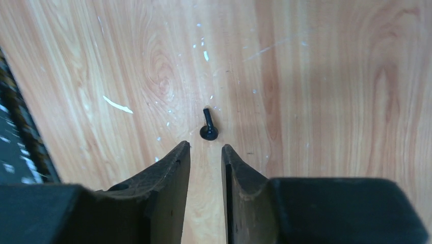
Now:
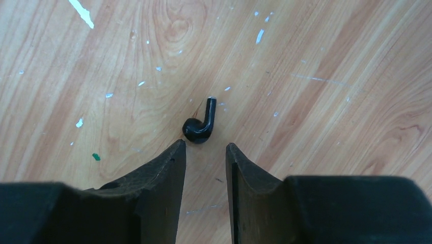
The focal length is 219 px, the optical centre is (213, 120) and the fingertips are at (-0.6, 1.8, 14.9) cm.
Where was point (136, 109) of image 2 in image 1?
[174, 138]
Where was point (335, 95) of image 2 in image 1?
[289, 49]
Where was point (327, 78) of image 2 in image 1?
[272, 43]
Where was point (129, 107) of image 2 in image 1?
[171, 139]
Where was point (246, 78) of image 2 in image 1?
[217, 83]
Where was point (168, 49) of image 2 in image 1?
[167, 98]
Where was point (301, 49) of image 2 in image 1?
[237, 41]
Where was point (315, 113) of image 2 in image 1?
[283, 71]
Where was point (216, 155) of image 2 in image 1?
[235, 139]
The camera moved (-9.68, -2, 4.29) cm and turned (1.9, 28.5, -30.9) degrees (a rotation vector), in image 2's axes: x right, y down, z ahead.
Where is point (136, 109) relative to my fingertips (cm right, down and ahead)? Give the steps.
Same point in image 1: (174, 138)
Lens distortion: small
With the camera's turn undone = (174, 138) rotated by (-1.9, -28.5, 30.9) degrees = (37, 88)
Parallax in x = 37 - 136 = -99 px
Pixels from centre = 37 - 213 = -176 px
Depth = (focal length * move right - pixels from centre * move ahead) / parallax = (219 * (-9.68) - (-176) * 4.29) / (-99) = (-2119.92 - (-755.04)) / (-99) = -1364.88 / (-99) = 13.8 cm
Right of the camera = (x - centre x) * depth / focal length = (136 - 213) * 13.8 / 219 = -4.9 cm
Down from the camera = (y - centre y) * depth / focal length = (109 - 120) * 13.8 / 219 = -0.7 cm
From the fingertips = (right, down, depth) - fingertips = (-4.9, -0.7, 13.8) - (-0.6, 1.8, 14.9) = (-4.3, -2.5, -1.1) cm
Between the fingers? no
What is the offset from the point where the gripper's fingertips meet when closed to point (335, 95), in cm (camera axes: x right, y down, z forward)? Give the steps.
Same point in image 1: (289, 49)
Lens distortion: small
With the camera's turn undone = (289, 49) rotated by (-1.9, -28.5, 30.9) degrees = (203, 79)
Parallax in x = 203 - 335 = -132 px
Pixels from centre = 203 - 213 = -10 px
Depth = (focal length * move right - pixels from centre * move ahead) / parallax = (219 * (-9.68) - (-10) * 4.29) / (-132) = (-2119.92 - (-42.9)) / (-132) = -2077.02 / (-132) = 15.7 cm
Right of the camera = (x - centre x) * depth / focal length = (335 - 213) * 15.7 / 219 = 8.7 cm
Down from the camera = (y - centre y) * depth / focal length = (95 - 120) * 15.7 / 219 = -1.8 cm
From the fingertips = (right, down, depth) - fingertips = (8.7, -1.8, 15.7) - (-0.6, 1.8, 14.9) = (9.3, -3.6, 0.8) cm
Between the fingers? no
